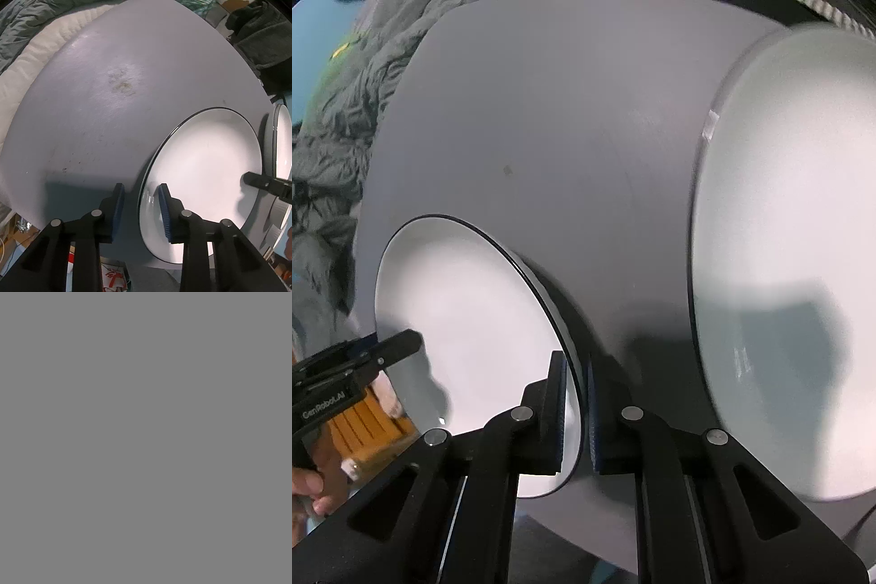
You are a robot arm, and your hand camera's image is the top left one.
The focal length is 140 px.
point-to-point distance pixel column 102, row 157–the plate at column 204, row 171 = 4.1 in
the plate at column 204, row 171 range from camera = 5.4 in
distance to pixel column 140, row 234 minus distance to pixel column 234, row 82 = -1.0 in
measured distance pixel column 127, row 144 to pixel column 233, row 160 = 5.2 in
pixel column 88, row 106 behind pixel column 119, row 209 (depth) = 0.8 in
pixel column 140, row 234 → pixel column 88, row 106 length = 5.5 in
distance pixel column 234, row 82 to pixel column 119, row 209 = 8.3 in
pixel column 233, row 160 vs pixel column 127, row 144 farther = Pixel column 233, row 160
